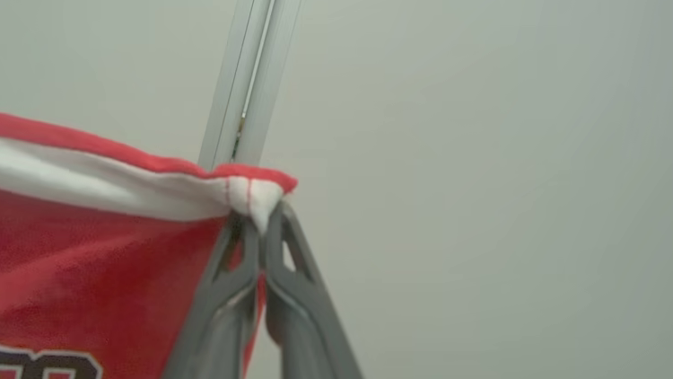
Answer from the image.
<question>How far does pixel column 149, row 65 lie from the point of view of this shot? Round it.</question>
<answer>52 cm</answer>
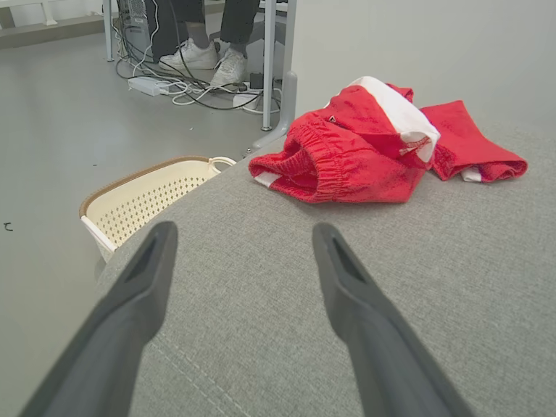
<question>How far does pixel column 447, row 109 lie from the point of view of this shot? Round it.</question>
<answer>34 cm</answer>
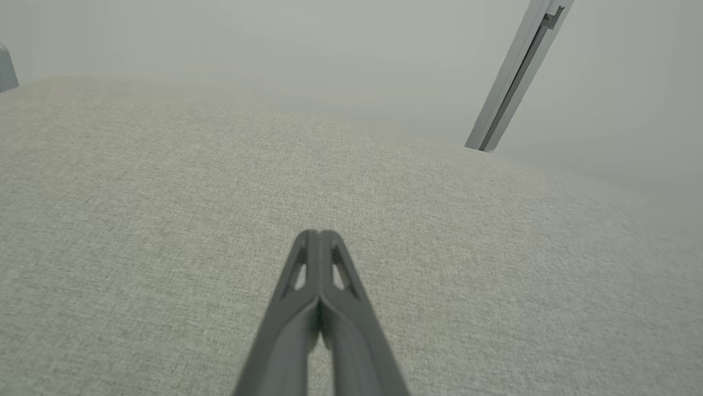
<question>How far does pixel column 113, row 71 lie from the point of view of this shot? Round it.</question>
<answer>70 cm</answer>
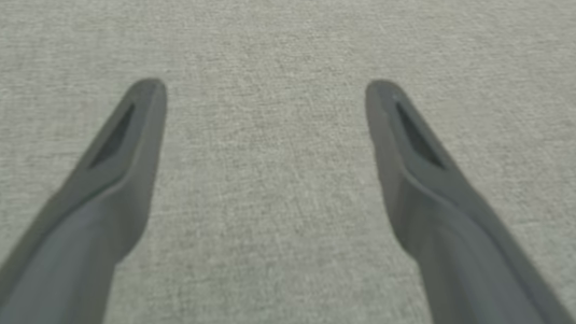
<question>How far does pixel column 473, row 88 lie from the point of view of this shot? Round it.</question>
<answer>22 cm</answer>
